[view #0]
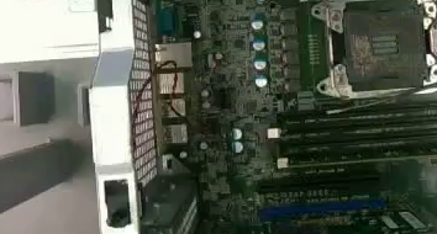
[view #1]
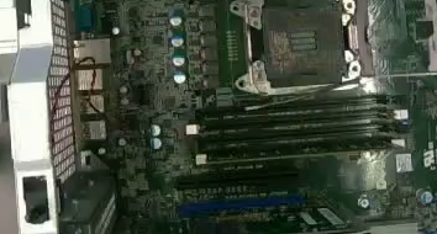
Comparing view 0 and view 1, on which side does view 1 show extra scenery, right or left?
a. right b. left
a. right
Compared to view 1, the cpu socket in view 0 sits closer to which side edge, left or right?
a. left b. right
b. right
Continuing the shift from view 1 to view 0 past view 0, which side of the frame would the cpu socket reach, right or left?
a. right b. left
a. right
